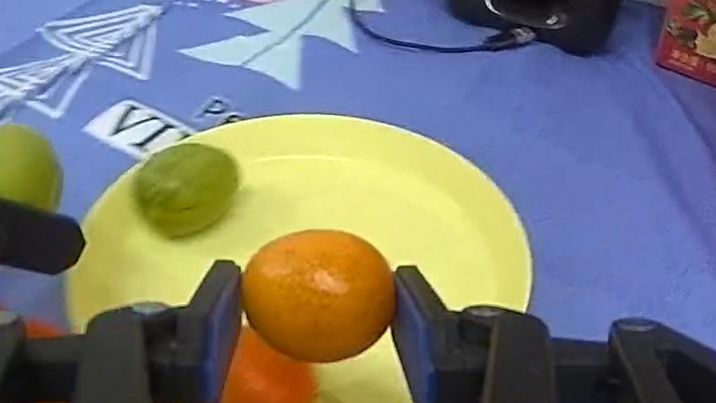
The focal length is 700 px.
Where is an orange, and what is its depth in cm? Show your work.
Pixel: (317, 293)
Opposite edges: (318, 231), (318, 362)
Size in pixels = 362 - 231 = 131 px
Actual size: about 2.5 cm
Depth = focal length * actual size / size in pixels = 700 * 2.5 / 131 = 13.4 cm
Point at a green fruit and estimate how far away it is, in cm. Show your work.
Pixel: (188, 182)
Opposite edges: (139, 210), (237, 165)
Size in pixels = sqrt((237 - 139)^2 + (210 - 165)^2) = 108 px
Actual size: about 4.7 cm
Depth = focal length * actual size / size in pixels = 700 * 4.7 / 108 = 30.5 cm
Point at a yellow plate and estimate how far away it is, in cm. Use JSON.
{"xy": [379, 182], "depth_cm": 32.5}
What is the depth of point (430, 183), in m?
0.32
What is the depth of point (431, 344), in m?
0.10
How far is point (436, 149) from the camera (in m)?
0.32
